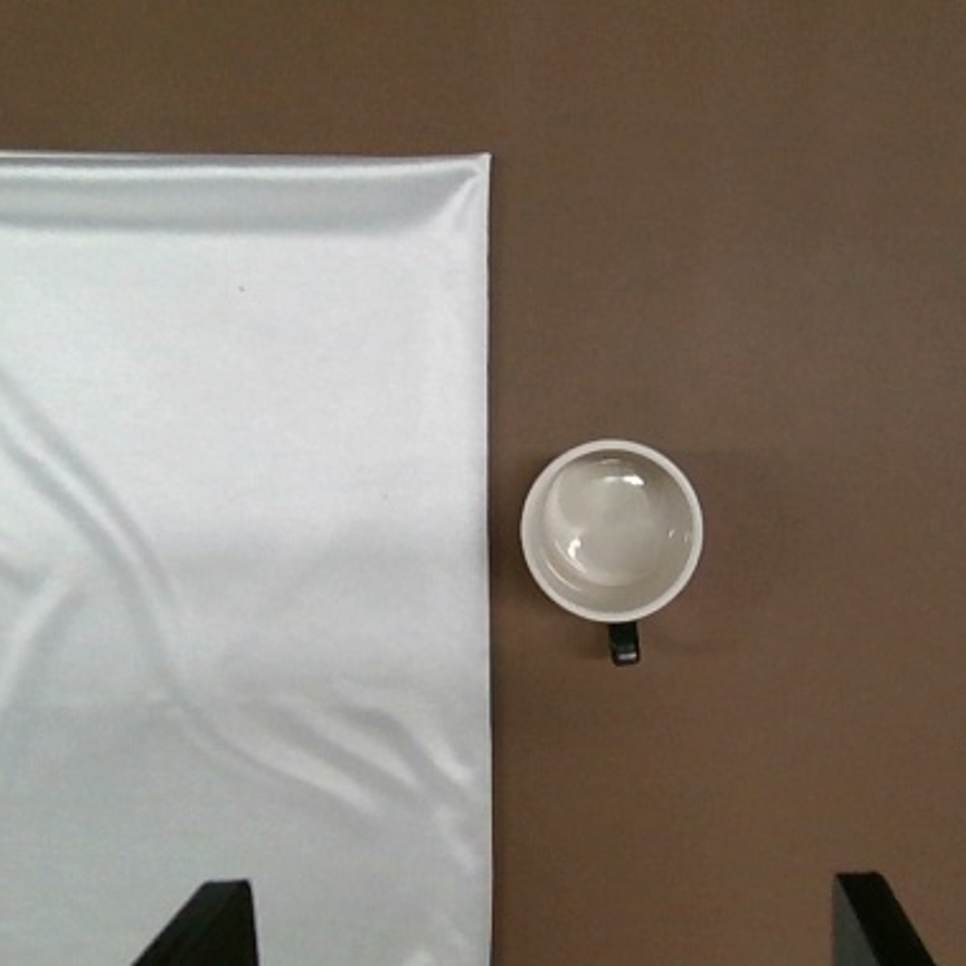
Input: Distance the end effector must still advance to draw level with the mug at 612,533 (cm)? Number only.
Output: 44
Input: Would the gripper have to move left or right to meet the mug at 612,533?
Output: right
